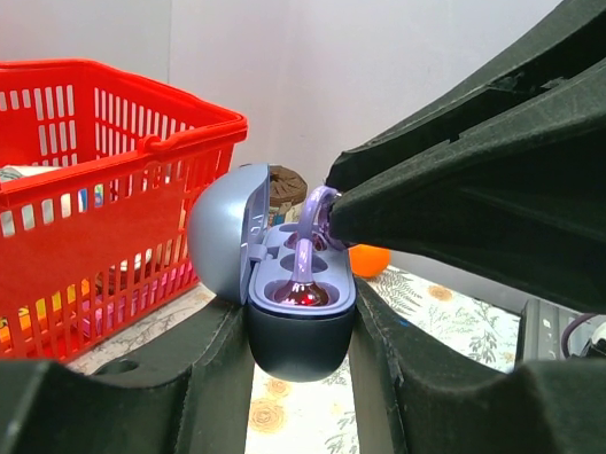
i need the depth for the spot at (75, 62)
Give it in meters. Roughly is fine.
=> 0.63 meters.
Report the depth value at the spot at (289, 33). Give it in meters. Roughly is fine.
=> 0.74 meters.
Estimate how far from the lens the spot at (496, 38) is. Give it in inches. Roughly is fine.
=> 24 inches.
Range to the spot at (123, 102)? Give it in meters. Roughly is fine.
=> 0.62 meters.
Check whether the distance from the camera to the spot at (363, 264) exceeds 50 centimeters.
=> Yes.
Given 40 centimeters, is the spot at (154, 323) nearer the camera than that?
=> No.
